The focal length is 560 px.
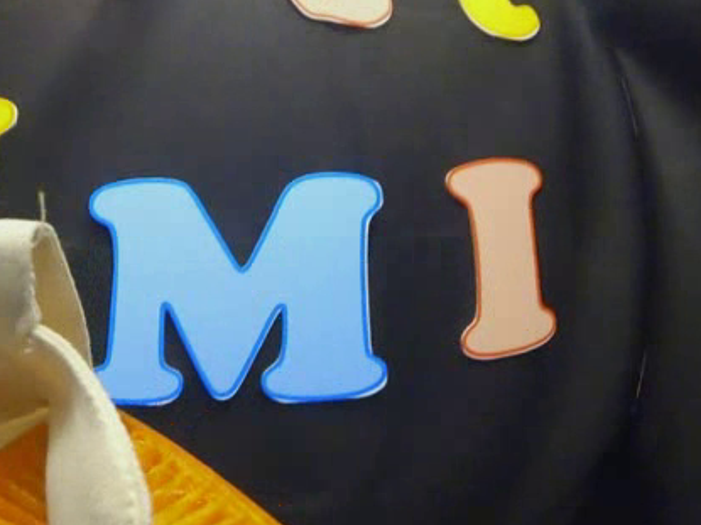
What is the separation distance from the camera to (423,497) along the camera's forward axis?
63.9 cm

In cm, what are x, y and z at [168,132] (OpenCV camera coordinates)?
(-20.6, -17.1, 57.9)

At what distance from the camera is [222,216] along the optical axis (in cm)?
58.6

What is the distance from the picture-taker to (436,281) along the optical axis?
0.667m

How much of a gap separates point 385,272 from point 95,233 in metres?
0.338

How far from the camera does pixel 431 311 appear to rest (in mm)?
660

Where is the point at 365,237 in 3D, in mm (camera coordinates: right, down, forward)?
(18, -32, 639)

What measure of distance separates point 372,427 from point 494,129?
1.508 ft

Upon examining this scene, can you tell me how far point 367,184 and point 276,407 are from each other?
0.306 meters

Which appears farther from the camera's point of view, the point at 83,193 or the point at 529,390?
the point at 529,390

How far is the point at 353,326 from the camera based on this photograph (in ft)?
2.043

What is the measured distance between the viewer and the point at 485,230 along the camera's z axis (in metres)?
0.702

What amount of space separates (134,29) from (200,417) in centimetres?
54.3

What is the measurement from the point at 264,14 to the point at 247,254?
365mm

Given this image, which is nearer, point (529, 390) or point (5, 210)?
point (5, 210)

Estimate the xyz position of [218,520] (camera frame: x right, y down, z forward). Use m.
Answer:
(-0.020, 0.061, 0.100)

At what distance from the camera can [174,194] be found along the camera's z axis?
571mm

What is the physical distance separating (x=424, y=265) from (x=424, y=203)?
0.280ft

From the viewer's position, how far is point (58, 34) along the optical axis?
1.803 feet

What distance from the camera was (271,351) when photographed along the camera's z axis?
588 mm
